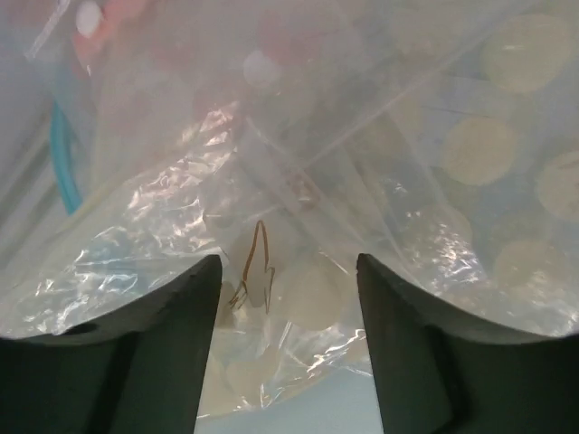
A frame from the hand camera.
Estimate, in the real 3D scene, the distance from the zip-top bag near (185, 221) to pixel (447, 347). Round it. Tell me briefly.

That's roughly 0.15m.

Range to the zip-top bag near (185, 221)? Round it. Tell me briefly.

Depth: 0.19m.

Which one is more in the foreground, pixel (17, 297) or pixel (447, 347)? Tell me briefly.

Pixel (447, 347) is closer to the camera.

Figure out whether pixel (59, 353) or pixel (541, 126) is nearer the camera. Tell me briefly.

Pixel (59, 353) is closest.

